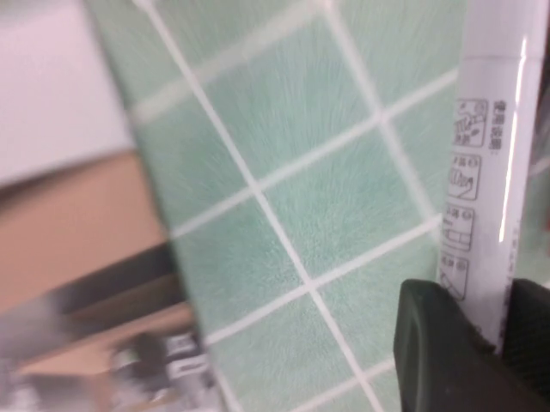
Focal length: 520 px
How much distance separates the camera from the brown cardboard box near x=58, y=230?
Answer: approx. 18.3 centimeters
